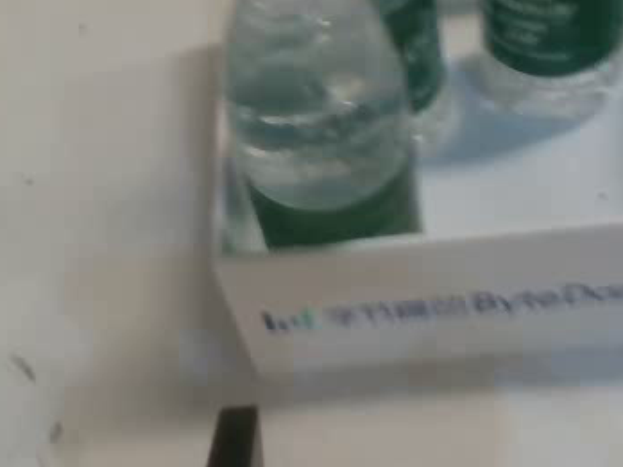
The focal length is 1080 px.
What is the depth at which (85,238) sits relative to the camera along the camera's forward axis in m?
0.478

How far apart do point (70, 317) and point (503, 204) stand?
18.7cm

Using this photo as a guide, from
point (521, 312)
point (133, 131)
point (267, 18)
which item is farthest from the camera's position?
point (133, 131)

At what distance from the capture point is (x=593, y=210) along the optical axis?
1.457ft

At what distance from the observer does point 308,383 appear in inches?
16.41

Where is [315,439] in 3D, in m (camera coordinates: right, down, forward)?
(0.002, 0.077, 0.403)

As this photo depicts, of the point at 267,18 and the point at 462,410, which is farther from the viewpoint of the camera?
the point at 462,410

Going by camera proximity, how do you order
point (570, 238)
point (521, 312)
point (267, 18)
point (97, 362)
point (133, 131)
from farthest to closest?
point (133, 131) > point (97, 362) > point (521, 312) > point (570, 238) > point (267, 18)

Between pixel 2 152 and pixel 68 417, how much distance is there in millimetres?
154

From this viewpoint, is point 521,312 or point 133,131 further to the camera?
point 133,131

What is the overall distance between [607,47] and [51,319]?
255 mm

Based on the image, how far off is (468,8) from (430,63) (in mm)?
103

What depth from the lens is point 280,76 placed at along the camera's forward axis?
31.0cm

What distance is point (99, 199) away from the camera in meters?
0.490

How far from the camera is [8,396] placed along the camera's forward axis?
1.427 ft

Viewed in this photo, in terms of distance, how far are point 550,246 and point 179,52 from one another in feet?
0.830

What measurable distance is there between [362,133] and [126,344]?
0.540ft

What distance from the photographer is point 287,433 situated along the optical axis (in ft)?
1.331

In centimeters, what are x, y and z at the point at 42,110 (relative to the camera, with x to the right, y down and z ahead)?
(-13.2, -6.1, 53.2)

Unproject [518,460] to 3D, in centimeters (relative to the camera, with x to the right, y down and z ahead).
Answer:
(7.3, 8.1, 38.7)

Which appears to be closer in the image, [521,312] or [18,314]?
[521,312]

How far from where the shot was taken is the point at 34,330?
0.453m

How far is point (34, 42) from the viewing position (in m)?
0.562
